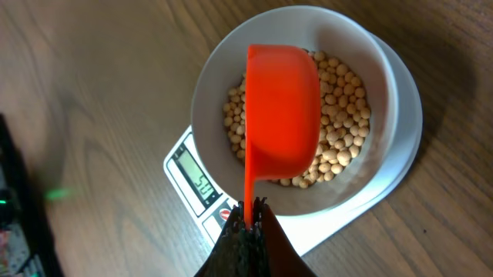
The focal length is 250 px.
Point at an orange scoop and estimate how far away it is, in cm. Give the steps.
Position in the image: (283, 87)
Endpoints: (245, 136), (318, 137)
Apparent size = sqrt((318 - 245)^2 + (137 - 136)^2) = 73 px
Physical size: about 2.8 cm
Distance = focal length * physical size / apparent size = 250 * 2.8 / 73 = 9.6 cm
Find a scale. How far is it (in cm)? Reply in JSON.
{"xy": [309, 228], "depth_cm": 19.1}
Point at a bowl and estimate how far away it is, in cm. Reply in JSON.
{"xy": [312, 28], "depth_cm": 14.7}
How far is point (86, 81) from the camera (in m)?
0.36
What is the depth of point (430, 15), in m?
0.18
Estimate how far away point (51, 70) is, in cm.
41.0
